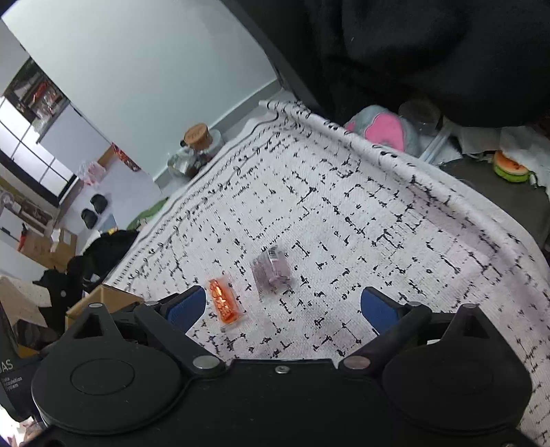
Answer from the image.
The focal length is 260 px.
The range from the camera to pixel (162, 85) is 1.017 m.
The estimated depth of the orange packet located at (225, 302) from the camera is 0.284 m.
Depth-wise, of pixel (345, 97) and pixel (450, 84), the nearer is pixel (450, 84).
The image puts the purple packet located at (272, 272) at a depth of 0.270 m.
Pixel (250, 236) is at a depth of 0.326 m.
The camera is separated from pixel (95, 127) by 0.953 m.
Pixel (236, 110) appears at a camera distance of 1.314 m.
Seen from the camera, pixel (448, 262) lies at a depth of 0.207 m.
